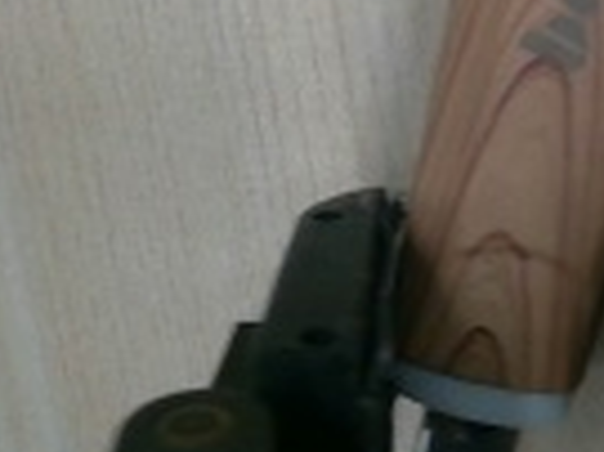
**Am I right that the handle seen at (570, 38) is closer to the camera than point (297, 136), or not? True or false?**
true

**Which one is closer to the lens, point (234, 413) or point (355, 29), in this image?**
point (234, 413)

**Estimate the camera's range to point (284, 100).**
4.6 inches

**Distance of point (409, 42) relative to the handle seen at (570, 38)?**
1.2 inches

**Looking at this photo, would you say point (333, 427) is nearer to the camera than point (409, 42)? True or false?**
true

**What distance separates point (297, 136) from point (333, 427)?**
2.0 inches

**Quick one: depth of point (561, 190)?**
3.4 inches

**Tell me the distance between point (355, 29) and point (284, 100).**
0.5 inches

